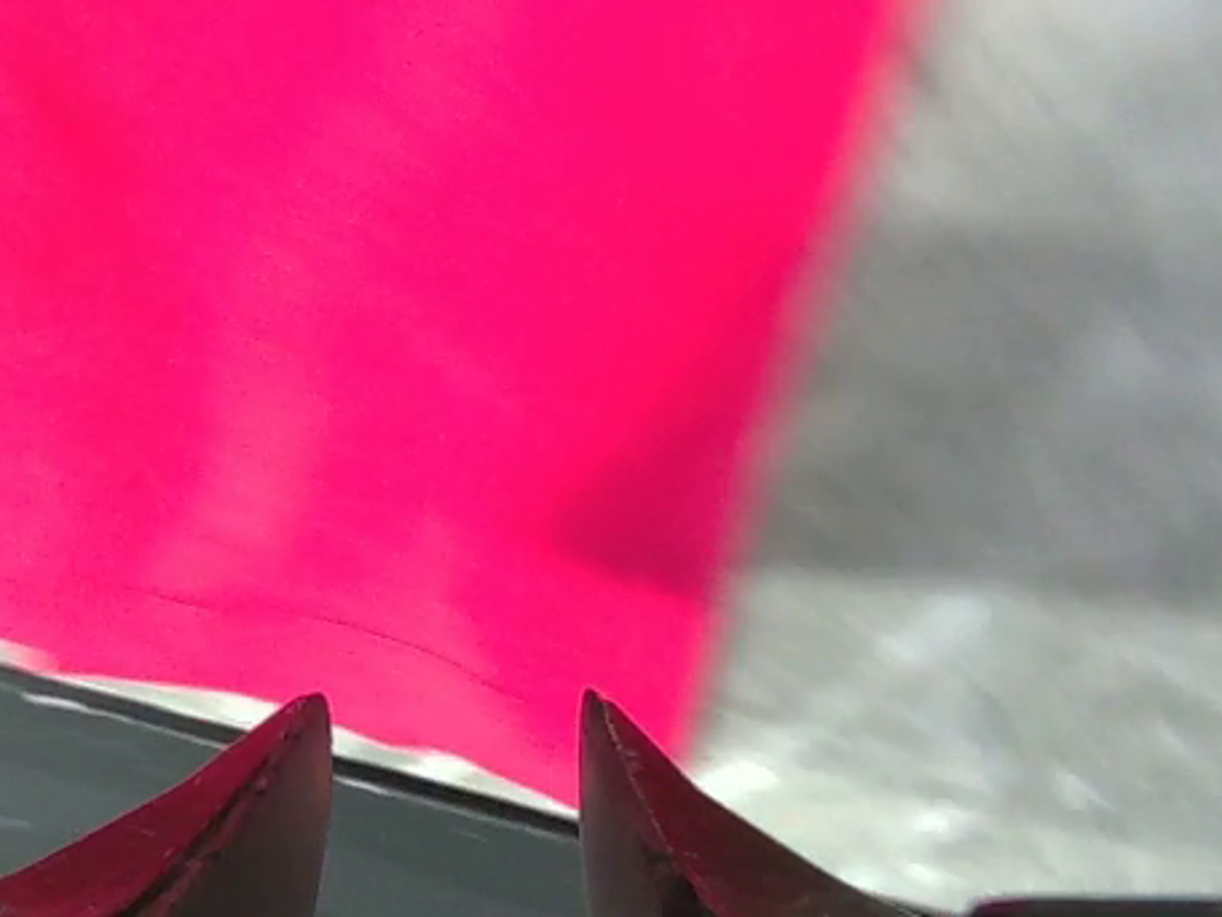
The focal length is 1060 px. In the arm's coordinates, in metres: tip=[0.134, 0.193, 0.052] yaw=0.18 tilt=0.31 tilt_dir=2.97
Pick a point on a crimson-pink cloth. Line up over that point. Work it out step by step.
Crimson-pink cloth: pixel (266, 325)
Going straight down, the gripper lands at: (518, 560)
Gap right in the image ≈ -0.038 m
Gap up in the image ≈ 0.037 m
Image right, in the arm's axes = (cos(yaw), sin(yaw)) = (cos(0.18), sin(0.18)) = (0.984, 0.179)
Image up, in the arm's axes = (-sin(yaw), cos(yaw)) = (-0.179, 0.984)
Move = gap right × image right + gap up × image up = -0.038 × (0.984, 0.179) + 0.037 × (-0.179, 0.984) = (-0.044, 0.030) m
New position = tip + move = (0.134, 0.193) + (-0.044, 0.030) = (0.090, 0.223) m
Distance to move = √((-0.044)² + 0.030²) = 0.053 m
Lined up already (within 0.02 m)? 0.053 ≥ 0.02, so no
